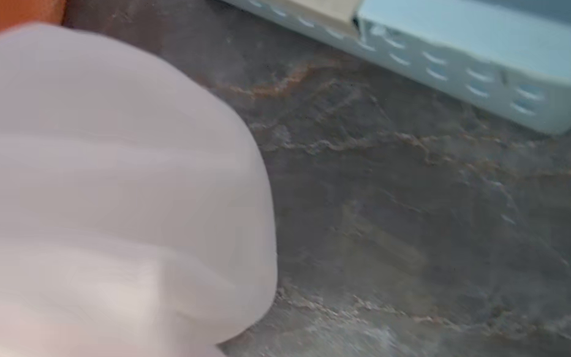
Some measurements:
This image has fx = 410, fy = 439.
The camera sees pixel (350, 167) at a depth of 19.9 cm.
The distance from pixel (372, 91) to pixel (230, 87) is 7.3 cm.
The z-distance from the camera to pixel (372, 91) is 20.3 cm.
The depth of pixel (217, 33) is 23.7 cm.
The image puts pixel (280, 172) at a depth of 21.0 cm.
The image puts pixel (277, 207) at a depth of 20.7 cm.
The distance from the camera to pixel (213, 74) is 23.3 cm.
